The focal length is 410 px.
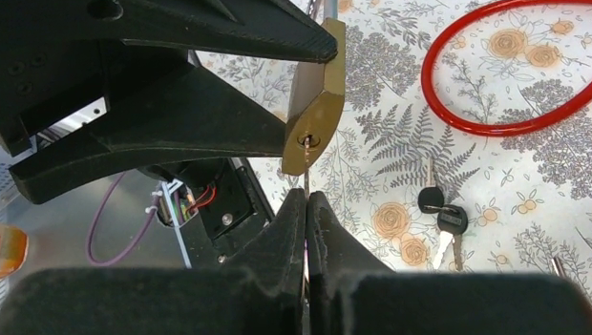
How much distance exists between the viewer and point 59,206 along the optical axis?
0.722 metres

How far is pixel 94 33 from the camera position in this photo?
0.427 feet

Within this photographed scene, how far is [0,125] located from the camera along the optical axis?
161 mm

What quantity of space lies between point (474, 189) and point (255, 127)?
0.292 m

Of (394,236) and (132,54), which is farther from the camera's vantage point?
(394,236)

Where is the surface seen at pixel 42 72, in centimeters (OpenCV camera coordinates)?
(-9.4, -3.6, 15.4)

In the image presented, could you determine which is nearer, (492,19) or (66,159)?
(66,159)

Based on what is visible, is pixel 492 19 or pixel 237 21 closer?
pixel 237 21

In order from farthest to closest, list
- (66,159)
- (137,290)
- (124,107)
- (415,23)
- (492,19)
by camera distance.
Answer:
(415,23), (492,19), (124,107), (66,159), (137,290)

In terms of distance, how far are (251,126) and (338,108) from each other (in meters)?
0.061

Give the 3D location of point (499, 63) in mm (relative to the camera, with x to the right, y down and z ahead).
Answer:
(226, -115, 443)

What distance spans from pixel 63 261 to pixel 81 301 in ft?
2.405

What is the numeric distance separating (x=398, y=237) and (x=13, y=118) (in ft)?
1.170

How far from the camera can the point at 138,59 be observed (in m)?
0.192

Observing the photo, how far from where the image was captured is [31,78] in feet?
0.498

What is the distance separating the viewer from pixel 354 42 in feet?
1.802

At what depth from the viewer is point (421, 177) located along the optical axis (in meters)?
0.440

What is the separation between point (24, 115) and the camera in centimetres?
16.8

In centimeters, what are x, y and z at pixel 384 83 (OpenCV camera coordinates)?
(11.0, -10.4, 50.4)

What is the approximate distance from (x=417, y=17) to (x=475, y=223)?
0.903ft

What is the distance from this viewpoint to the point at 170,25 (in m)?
0.134

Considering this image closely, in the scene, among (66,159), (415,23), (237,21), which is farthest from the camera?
(415,23)

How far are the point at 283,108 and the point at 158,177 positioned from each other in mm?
187
